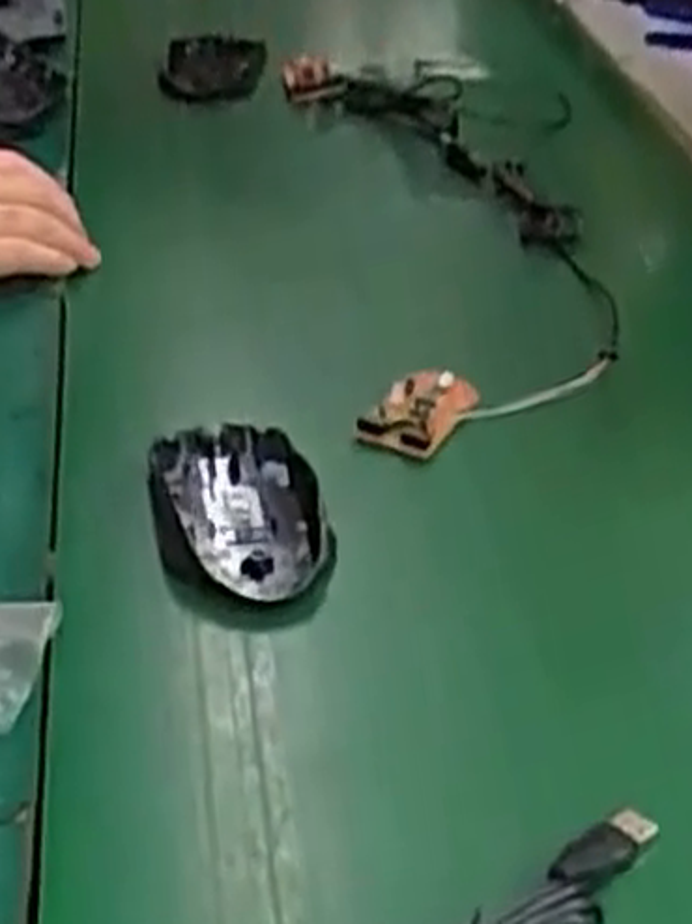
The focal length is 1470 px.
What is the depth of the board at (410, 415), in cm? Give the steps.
Opposite edges: (378, 448), (454, 372)
Real size ≈ 4.8 cm
Apparent size = √((454 - 378)² + (448 - 372)²) = 107 px
Depth = focal length · real size / apparent size = 1470 · 4.8 / 107 = 65.9 cm
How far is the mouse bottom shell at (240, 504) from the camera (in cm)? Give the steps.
Opposite edges: (152, 514), (325, 514)
Real size ≈ 6.9 cm
Apparent size = 325 - 152 = 173 px
Depth = focal length · real size / apparent size = 1470 · 6.9 / 173 = 58.6 cm
